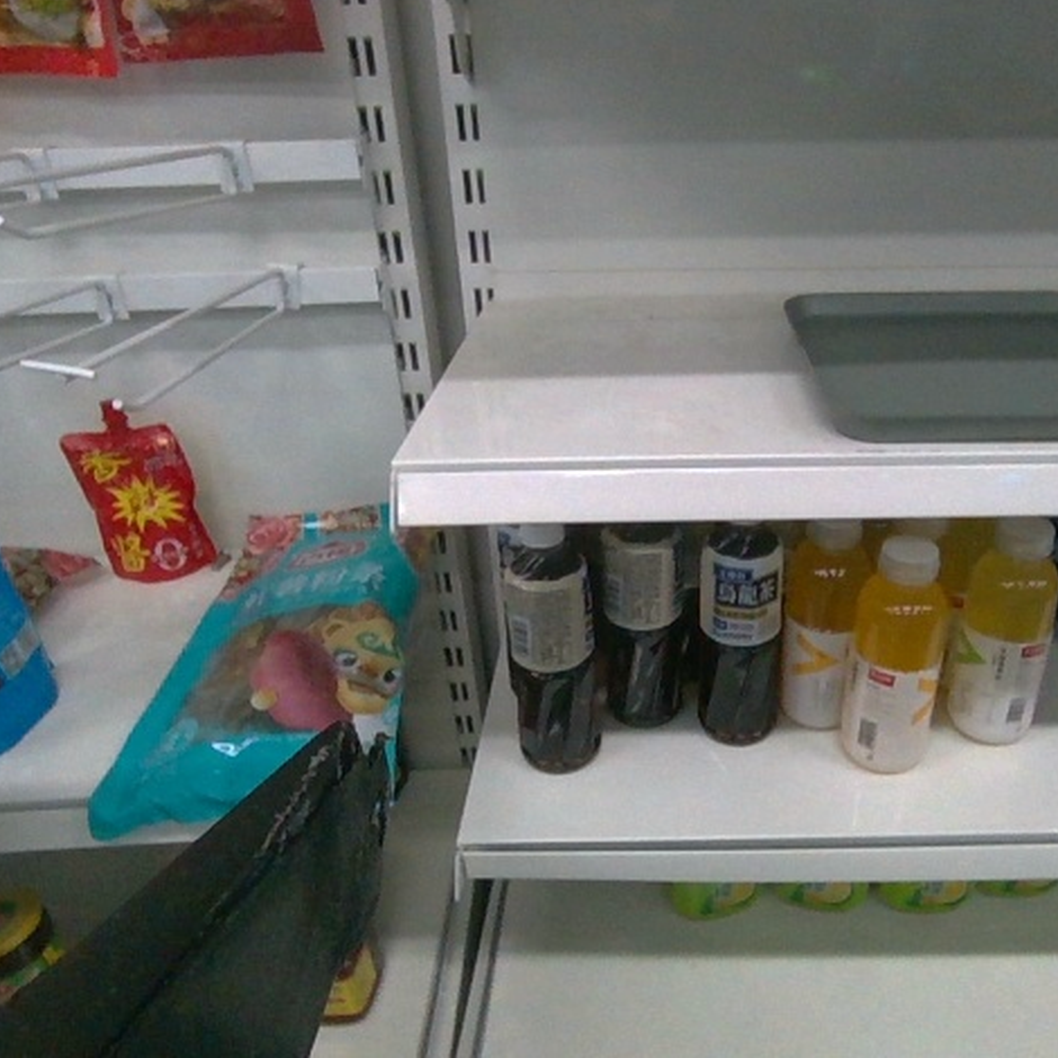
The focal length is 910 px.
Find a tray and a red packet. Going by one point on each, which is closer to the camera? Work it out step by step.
Tray: pixel (912, 365), depth ≈ 60.0 cm
Red packet: pixel (131, 471), depth ≈ 80.5 cm
Depths: 60.0 < 80.5
Closer: tray
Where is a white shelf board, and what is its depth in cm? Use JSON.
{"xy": [671, 804], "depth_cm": 67.2}
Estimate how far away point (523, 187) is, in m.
0.75
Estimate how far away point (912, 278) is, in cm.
77.7
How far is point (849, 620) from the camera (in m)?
0.67
